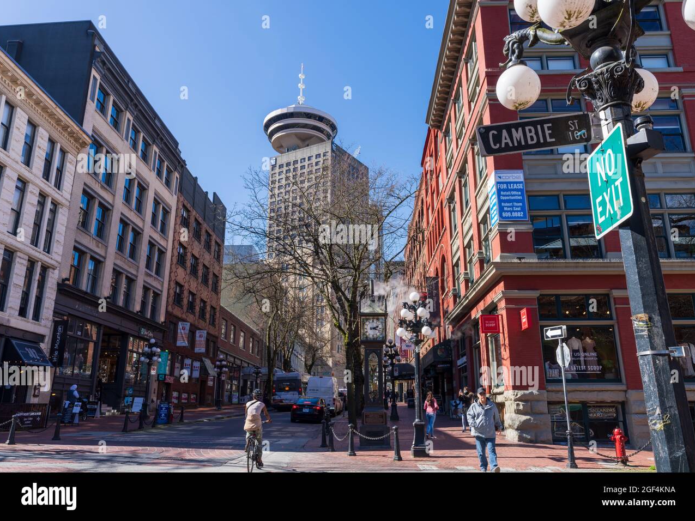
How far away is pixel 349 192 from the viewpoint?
909 inches

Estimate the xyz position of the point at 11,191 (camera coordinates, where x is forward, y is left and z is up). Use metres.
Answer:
(21.85, 15.40, 3.19)

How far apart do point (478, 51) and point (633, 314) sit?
22.4 meters

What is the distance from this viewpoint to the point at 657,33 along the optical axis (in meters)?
21.7

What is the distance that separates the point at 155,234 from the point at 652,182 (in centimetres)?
3336

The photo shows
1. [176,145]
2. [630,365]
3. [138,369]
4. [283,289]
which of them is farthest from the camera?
[176,145]

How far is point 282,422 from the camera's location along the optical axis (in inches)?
1179

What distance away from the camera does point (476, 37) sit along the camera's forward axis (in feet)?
77.7

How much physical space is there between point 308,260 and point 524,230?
44.4 feet

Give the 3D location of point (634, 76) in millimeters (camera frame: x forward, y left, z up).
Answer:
(4129, -2489, 1602)

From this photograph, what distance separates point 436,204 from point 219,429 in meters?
23.4

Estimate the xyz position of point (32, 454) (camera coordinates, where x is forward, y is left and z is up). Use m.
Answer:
(12.60, 8.33, -5.14)

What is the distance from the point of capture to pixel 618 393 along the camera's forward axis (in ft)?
58.6

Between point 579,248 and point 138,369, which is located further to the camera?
point 138,369

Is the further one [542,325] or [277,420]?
[277,420]

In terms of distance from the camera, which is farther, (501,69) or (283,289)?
(283,289)

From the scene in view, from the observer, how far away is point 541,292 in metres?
19.1

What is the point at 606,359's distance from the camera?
18545 mm

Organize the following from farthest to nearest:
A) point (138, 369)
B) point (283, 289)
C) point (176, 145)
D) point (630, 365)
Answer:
point (176, 145), point (138, 369), point (283, 289), point (630, 365)

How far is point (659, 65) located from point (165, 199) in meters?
34.8

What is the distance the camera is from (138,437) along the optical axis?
58.7 ft

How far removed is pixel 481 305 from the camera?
23.1 meters

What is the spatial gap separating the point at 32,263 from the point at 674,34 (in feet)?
106
